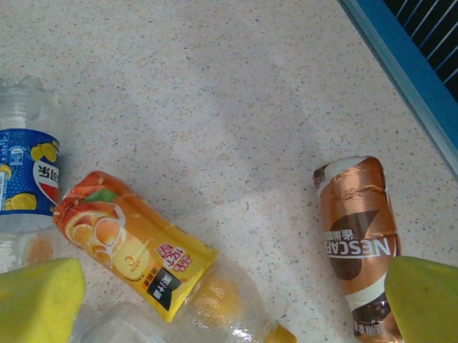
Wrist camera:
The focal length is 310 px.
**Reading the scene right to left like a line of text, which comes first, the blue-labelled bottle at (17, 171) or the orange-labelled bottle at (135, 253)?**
The orange-labelled bottle

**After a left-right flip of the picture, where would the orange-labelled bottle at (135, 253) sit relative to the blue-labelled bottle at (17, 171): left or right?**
Left

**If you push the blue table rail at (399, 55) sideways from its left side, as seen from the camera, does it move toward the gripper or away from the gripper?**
Away from the gripper

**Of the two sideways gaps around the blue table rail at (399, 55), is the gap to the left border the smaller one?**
No

